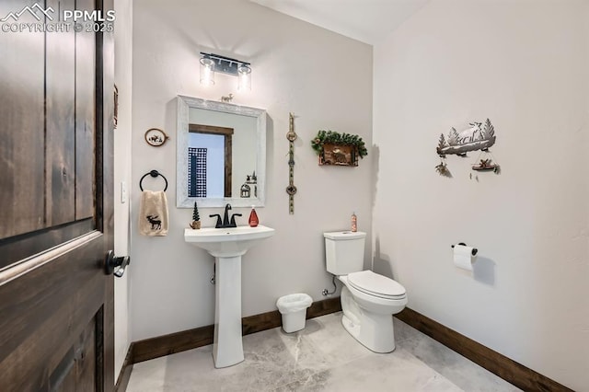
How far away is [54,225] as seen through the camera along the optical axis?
0.49 metres

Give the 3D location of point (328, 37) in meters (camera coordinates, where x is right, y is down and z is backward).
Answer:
(0.33, -1.55, -2.50)

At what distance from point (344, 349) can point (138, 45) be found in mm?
2655

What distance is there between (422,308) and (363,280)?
0.64 m

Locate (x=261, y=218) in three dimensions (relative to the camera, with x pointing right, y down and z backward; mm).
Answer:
(-281, 194, -2211)

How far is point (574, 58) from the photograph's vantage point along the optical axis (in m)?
1.40

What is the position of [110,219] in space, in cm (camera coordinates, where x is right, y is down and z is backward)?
(-59, 8, -82)

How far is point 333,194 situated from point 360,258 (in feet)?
2.16

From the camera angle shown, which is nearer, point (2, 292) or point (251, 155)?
point (2, 292)

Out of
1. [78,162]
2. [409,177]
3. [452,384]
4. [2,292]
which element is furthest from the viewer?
[409,177]

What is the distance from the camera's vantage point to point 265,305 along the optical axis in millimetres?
2230

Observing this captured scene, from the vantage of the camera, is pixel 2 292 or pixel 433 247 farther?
pixel 433 247

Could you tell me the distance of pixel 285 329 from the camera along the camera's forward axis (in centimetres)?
217

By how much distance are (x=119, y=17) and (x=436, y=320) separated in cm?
302

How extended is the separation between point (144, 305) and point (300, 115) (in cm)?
197

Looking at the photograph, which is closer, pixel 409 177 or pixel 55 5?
pixel 55 5

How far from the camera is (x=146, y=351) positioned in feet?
5.89

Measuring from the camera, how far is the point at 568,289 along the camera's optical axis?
55.9 inches

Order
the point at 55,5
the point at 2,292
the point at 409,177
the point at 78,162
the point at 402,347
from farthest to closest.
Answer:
the point at 409,177, the point at 402,347, the point at 78,162, the point at 55,5, the point at 2,292

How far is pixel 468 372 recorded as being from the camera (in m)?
1.71

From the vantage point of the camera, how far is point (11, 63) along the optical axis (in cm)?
38

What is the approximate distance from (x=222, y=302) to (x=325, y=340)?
91 cm

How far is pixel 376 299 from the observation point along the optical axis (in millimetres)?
1839
